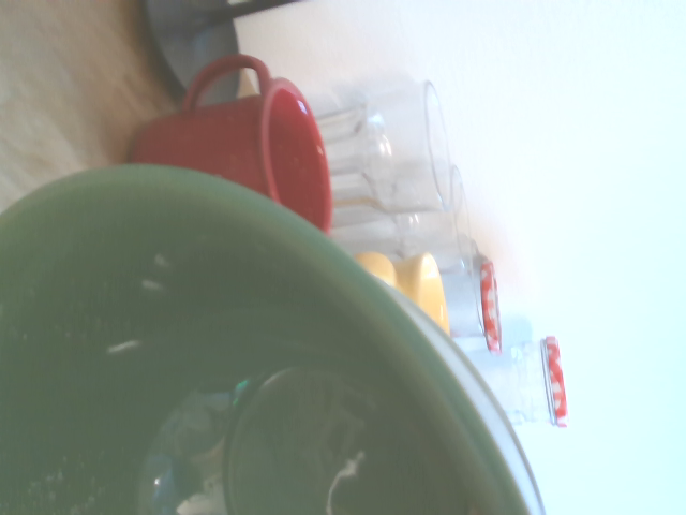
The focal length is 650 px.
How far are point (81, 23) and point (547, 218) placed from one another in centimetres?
38.1

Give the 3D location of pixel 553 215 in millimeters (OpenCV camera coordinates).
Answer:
(171, -30, 532)

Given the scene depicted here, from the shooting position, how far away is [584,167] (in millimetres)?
511

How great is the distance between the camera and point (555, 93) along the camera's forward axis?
0.491 meters

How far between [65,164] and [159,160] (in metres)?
0.044

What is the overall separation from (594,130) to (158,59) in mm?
327

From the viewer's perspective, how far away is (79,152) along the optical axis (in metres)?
0.279

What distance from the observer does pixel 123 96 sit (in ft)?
1.017

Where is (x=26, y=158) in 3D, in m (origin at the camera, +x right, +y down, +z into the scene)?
(-0.121, -0.035, 0.249)

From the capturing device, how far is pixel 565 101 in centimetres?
49.2

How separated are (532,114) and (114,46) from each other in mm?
318

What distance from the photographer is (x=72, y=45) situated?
279mm

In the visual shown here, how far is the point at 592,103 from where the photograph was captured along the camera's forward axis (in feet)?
1.606

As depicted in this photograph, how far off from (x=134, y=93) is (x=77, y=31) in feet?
0.136

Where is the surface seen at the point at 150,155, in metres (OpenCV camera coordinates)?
(-0.091, -0.045, 0.306)

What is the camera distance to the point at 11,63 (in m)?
0.247

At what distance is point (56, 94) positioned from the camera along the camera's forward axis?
0.268m

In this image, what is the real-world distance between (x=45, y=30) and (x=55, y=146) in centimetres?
4.7
